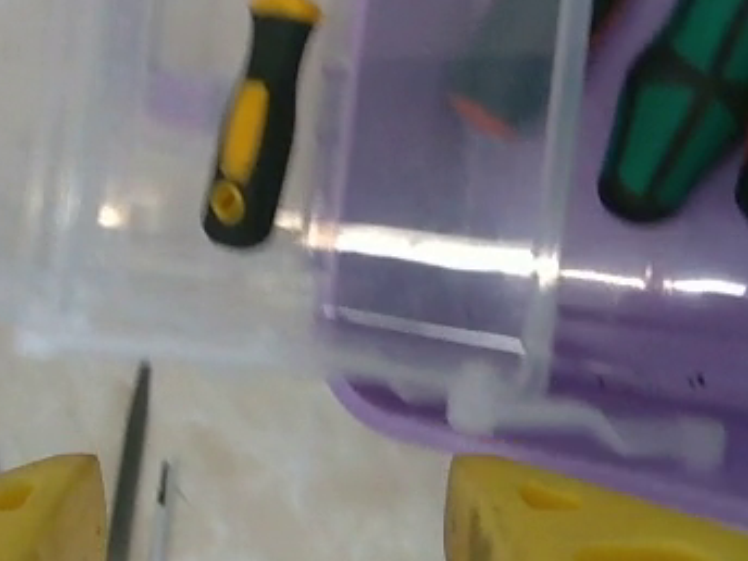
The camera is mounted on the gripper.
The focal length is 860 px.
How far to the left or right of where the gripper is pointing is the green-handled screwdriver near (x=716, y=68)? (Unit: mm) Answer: Roughly 105 millimeters to the right.
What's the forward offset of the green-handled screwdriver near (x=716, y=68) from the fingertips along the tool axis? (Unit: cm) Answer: 12.2 centimeters in the pointing direction.
